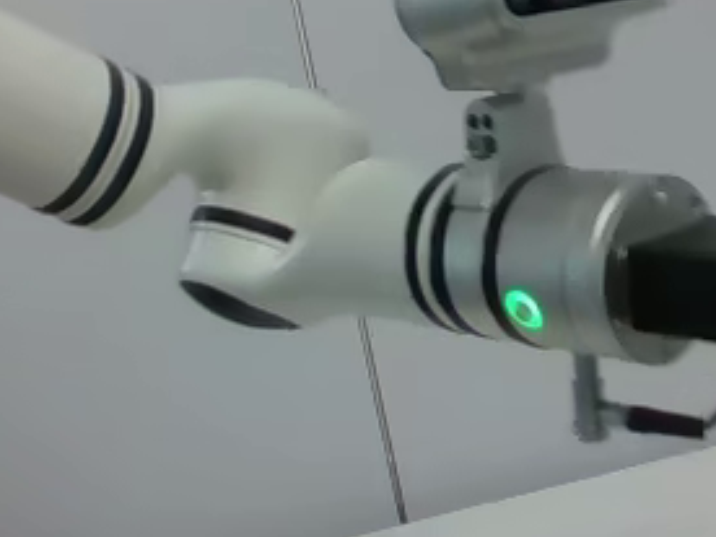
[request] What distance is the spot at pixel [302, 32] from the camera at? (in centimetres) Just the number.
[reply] 91.0
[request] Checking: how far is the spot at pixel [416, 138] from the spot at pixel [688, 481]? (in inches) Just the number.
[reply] 9.9
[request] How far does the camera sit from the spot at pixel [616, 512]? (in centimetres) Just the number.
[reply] 85.0
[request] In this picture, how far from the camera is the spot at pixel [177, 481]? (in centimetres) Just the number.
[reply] 93.7
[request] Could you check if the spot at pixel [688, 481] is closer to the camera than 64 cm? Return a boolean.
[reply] false
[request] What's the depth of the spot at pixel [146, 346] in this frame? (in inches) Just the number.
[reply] 36.4
